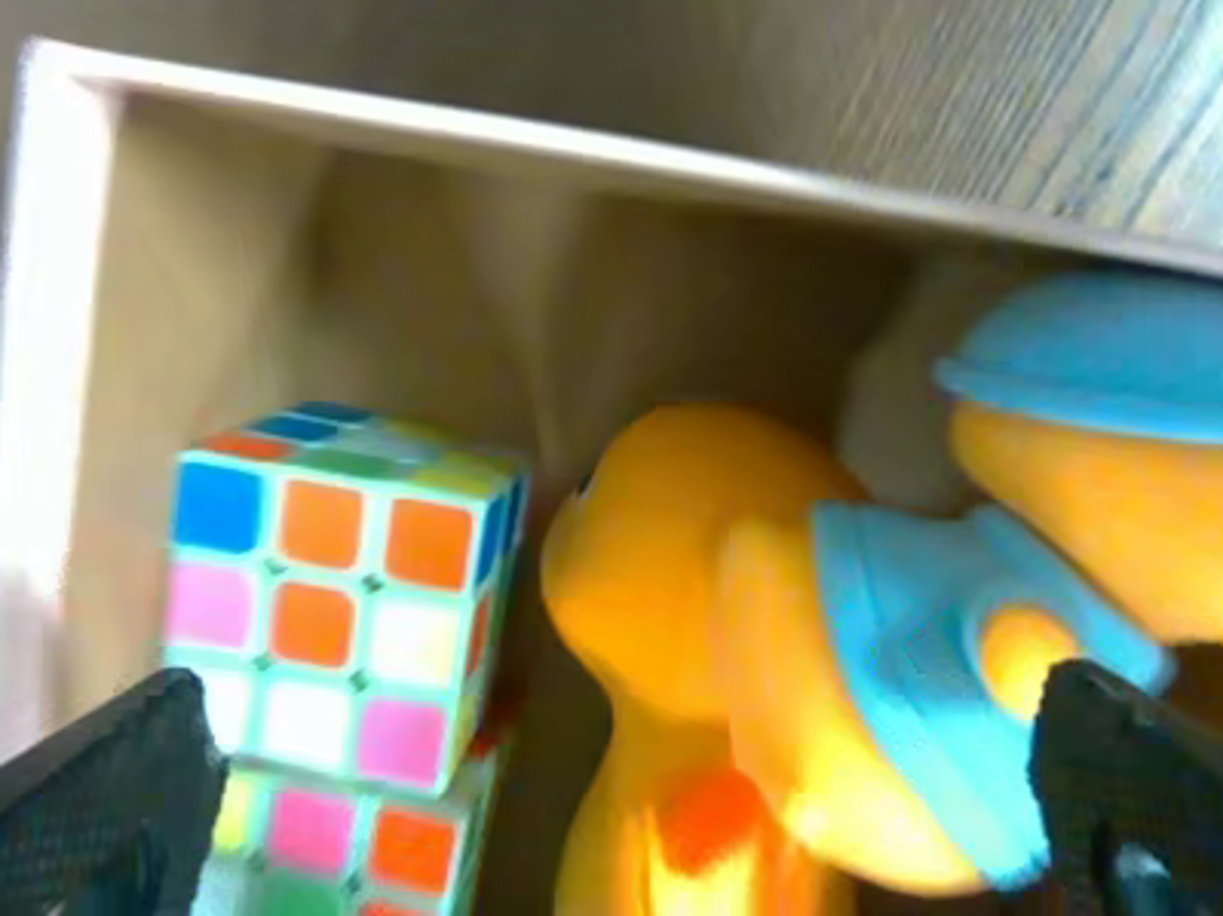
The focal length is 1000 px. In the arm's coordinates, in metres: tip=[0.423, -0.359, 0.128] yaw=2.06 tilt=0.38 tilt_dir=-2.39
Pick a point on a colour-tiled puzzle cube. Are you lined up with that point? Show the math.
Colour-tiled puzzle cube: pixel (347, 519)
Where the gripper would land: (671, 529)
Gap right in the image: about -0.058 m
Gap up in the image: about -0.001 m
Image right, in the arm's axes = (cos(yaw), sin(yaw)) = (cos(2.06), sin(2.06)) = (-0.470, 0.883)
Image up, in the arm's axes = (-sin(yaw), cos(yaw)) = (-0.883, -0.470)
Move = gap right * image right + gap up * image up = -0.058 * (-0.470, 0.883) + (-0.001) * (-0.883, -0.470) = (0.028, -0.051) m
New position = tip + move = (0.423, -0.359) + (0.028, -0.051) = (0.451, -0.410) m
Length of the move = sqrt(0.028^2 + (-0.051)^2) = 0.058 m
Lined up (within 0.02 m)? 0.058 >= 0.02, so no
